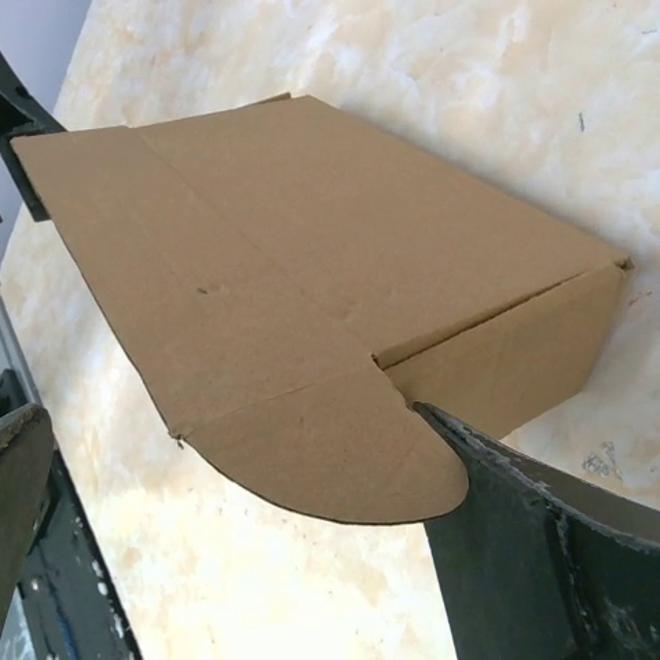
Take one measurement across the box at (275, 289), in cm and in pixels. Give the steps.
True span ~ 20.1 cm
Edge pixels: (20, 160), (529, 418)
Span in the image = sqrt((529 - 20)**2 + (418 - 160)**2) = 571 px
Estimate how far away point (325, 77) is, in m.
0.318
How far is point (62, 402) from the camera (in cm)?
51.8
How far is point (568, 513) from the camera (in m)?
0.081
